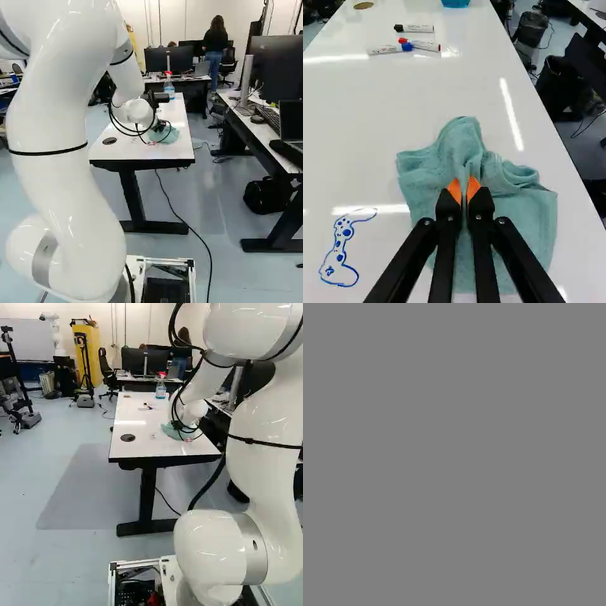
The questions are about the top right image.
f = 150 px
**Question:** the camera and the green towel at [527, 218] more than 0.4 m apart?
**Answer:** nope

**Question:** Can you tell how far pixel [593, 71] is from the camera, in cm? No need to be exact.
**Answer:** Maybe 59 cm.

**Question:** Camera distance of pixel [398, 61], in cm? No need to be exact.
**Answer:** Pixel [398, 61] sits about 39 cm away.

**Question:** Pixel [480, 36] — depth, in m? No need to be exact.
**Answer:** Maybe 0.47 m.

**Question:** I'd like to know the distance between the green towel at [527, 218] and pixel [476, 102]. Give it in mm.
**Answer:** roughly 236 mm

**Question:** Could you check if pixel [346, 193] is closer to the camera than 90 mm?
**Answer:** nope

